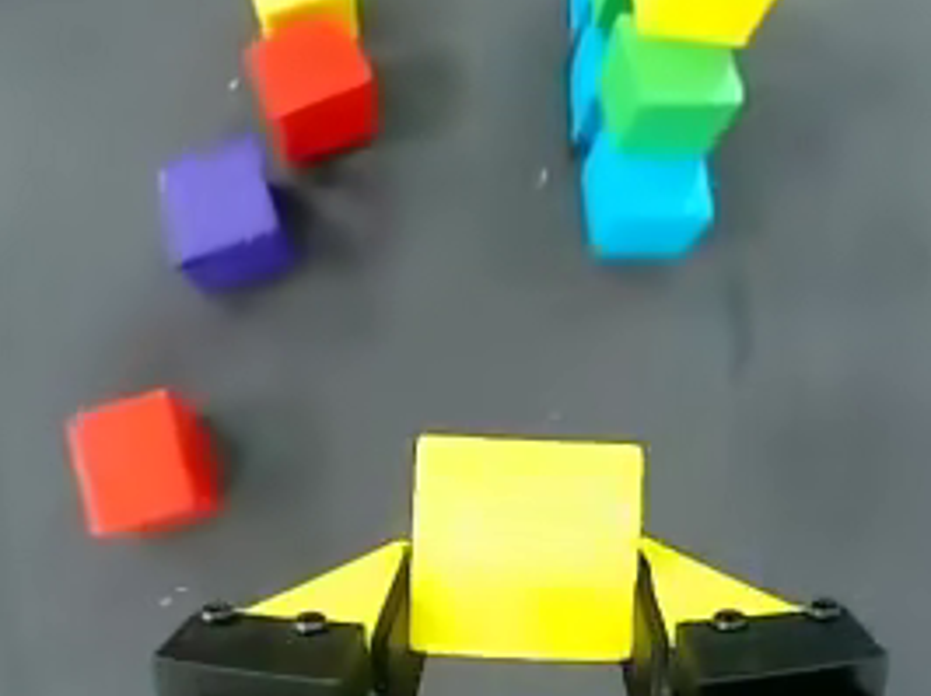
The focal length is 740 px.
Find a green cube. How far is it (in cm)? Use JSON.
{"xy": [670, 89], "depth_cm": 18.3}
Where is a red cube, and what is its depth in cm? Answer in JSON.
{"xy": [148, 466], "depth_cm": 15.7}
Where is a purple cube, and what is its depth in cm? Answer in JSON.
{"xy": [218, 204], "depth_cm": 18.3}
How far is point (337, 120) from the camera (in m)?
0.21
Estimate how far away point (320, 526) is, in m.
0.19
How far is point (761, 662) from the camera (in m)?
0.07
